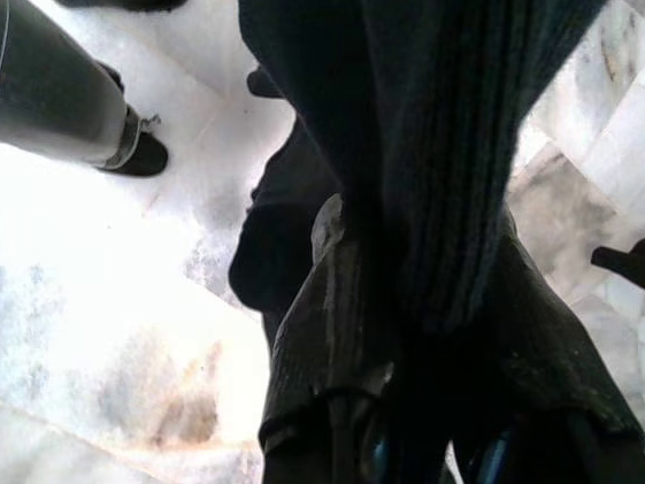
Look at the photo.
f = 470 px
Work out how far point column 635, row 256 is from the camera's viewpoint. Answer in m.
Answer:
0.880 metres.
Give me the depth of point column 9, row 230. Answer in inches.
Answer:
26.7 inches.
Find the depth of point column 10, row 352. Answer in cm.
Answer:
70.9 centimetres.
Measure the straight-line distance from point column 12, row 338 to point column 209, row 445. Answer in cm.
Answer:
37.1 centimetres.
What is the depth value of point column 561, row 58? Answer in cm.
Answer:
6.7 centimetres.
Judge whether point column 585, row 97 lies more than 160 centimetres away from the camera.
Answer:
No.
